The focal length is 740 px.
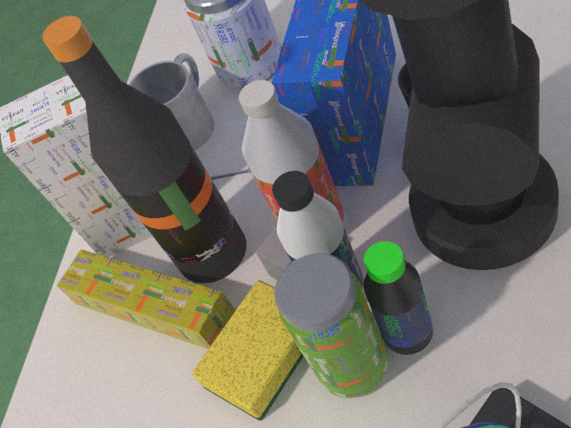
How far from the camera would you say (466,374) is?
0.616 meters

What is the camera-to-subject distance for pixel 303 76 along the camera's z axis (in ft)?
2.140

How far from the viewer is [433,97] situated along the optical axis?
53.8 centimetres

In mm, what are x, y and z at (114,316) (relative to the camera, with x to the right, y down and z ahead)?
(-172, 103, 751)

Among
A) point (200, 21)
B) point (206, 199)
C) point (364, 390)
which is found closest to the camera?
point (364, 390)

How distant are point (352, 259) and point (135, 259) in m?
0.267

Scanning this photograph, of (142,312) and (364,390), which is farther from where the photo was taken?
(142,312)

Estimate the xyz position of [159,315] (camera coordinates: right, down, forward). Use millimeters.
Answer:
(-117, 94, 690)

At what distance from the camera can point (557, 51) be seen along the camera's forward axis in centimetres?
79.3

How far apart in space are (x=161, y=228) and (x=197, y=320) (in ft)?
0.295

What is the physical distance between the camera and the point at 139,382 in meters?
0.702

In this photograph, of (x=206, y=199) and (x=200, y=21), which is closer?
(x=206, y=199)

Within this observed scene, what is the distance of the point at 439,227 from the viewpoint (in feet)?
2.183

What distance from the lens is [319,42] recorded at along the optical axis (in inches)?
26.50

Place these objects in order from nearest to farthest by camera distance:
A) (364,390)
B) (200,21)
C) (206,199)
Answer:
(364,390), (206,199), (200,21)

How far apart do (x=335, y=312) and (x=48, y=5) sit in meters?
2.123

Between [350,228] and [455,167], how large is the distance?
188 mm

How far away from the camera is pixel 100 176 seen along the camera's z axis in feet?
2.358

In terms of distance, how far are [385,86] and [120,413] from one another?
1.423 ft

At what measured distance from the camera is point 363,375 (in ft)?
1.967

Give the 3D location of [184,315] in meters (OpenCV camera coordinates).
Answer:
(-0.092, 0.093, 0.682)

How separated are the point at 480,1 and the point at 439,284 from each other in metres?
0.288
